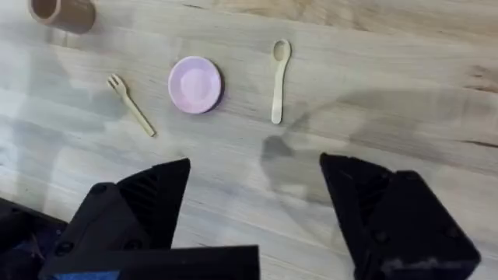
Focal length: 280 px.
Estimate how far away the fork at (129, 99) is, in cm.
44.5
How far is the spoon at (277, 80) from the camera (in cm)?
36.1
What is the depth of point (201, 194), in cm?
41.9
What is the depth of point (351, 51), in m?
0.351
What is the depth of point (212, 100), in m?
0.390
